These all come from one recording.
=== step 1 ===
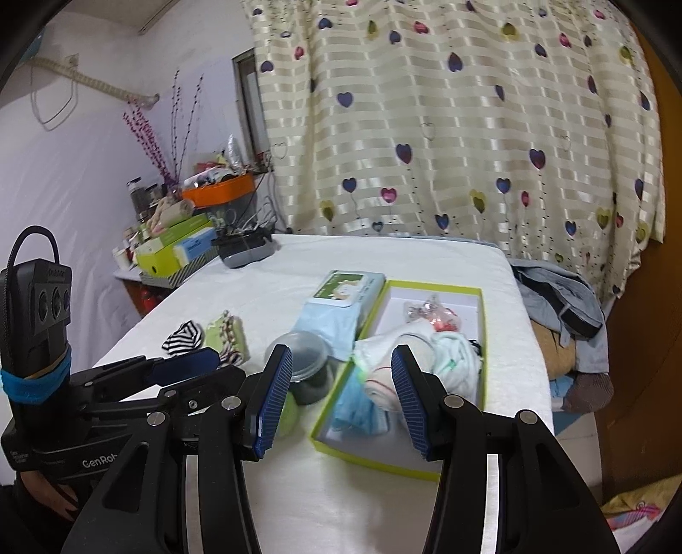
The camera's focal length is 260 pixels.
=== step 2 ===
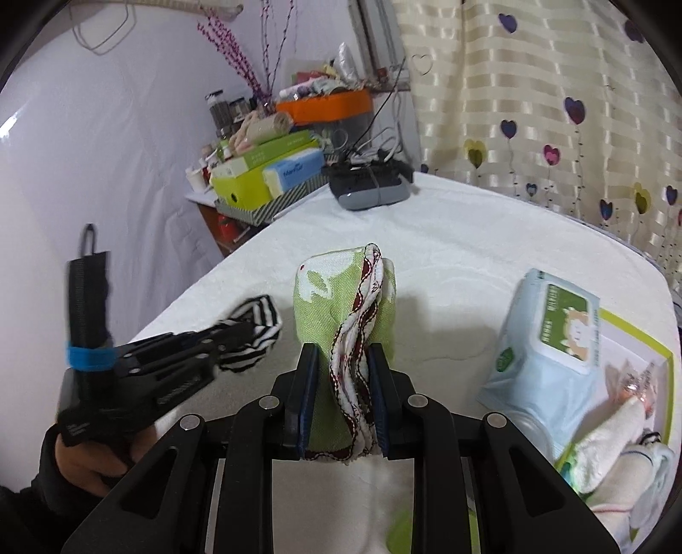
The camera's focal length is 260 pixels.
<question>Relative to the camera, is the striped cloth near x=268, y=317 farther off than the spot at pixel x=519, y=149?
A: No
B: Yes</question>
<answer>A</answer>
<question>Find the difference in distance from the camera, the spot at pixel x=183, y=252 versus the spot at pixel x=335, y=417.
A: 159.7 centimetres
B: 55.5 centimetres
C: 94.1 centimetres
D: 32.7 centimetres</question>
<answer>C</answer>
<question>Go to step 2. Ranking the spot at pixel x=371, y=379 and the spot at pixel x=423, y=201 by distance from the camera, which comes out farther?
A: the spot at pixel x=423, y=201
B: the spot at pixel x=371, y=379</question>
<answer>A</answer>
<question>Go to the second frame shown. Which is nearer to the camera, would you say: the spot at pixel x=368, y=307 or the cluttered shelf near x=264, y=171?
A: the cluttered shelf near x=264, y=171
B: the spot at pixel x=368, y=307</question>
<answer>B</answer>
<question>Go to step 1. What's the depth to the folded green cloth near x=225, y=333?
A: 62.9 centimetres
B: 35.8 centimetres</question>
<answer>B</answer>
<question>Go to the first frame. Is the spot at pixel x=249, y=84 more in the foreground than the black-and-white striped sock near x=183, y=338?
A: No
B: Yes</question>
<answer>A</answer>
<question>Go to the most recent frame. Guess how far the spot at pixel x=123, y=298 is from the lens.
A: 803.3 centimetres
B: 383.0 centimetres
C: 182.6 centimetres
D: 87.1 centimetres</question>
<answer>D</answer>
